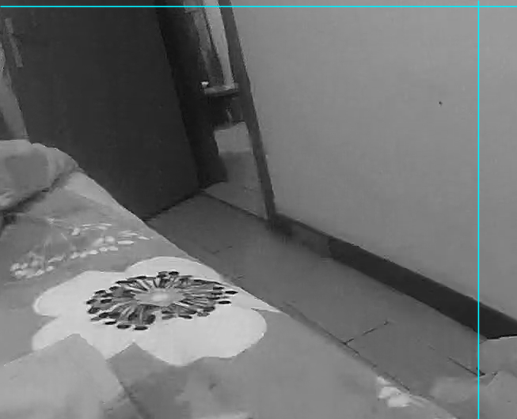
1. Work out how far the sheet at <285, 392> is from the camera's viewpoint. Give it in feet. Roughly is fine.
1 foot
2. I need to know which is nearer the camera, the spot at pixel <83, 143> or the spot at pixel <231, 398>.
The spot at pixel <231, 398>
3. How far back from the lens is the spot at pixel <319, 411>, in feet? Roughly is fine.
1 foot
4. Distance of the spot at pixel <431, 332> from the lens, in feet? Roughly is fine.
4 feet
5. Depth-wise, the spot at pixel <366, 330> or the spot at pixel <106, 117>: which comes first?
The spot at pixel <366, 330>
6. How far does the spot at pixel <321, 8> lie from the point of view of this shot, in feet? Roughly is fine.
5 feet
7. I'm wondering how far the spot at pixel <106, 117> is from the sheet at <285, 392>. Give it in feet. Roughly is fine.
7 feet
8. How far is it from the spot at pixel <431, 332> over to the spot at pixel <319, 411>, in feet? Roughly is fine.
4 feet
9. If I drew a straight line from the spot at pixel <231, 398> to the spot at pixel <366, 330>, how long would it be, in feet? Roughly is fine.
4 feet
